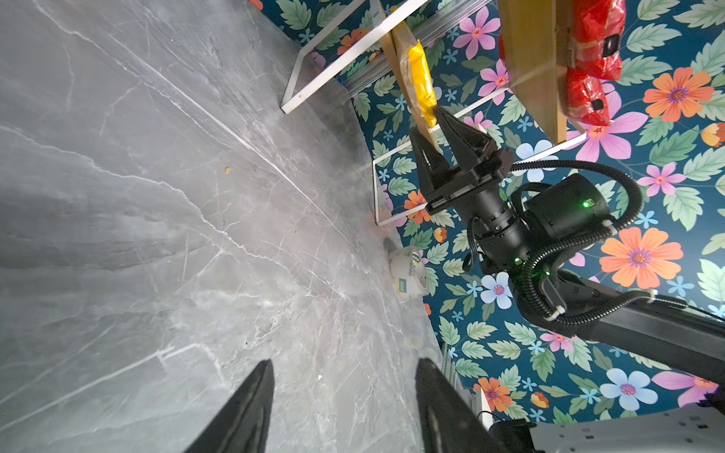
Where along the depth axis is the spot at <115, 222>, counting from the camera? approximately 15.0 cm
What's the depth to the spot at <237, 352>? approximately 18.8 cm
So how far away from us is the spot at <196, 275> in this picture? approximately 18.0 cm
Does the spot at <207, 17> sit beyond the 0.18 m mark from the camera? yes
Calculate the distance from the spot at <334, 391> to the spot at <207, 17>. approximately 40.8 cm
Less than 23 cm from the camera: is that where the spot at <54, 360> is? yes
